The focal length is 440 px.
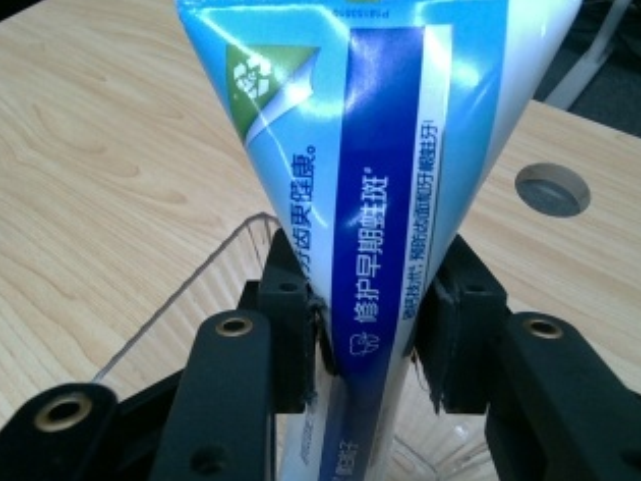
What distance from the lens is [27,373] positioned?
9.74 inches

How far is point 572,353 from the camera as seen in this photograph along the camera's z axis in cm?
6.5

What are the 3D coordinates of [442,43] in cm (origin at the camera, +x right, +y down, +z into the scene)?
(1.7, -2.8, 6.2)

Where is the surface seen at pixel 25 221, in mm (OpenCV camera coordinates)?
(-206, -14, 311)

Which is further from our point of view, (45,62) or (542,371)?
(45,62)

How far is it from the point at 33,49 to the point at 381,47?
50.0cm

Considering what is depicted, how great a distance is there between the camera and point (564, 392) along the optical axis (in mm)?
57

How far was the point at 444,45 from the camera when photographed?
6.2cm

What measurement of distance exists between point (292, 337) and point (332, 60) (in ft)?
0.151

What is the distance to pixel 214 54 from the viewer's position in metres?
0.068

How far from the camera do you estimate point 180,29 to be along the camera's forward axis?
17.45 inches

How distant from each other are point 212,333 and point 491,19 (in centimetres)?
6.2

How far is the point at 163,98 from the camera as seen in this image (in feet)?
1.249

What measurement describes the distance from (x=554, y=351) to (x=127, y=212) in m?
0.299

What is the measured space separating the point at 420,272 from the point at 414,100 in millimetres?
28

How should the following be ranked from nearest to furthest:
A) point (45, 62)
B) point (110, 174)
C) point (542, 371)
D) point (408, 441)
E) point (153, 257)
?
point (542, 371) → point (408, 441) → point (153, 257) → point (110, 174) → point (45, 62)

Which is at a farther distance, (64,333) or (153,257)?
(153,257)

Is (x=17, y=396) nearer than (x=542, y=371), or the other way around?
(x=542, y=371)

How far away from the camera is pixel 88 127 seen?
365mm

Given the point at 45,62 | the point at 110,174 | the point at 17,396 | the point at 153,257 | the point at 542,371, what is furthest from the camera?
the point at 45,62

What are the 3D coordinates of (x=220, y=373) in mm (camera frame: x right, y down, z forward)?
(-14, 19, 61)

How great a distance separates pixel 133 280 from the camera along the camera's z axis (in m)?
0.278
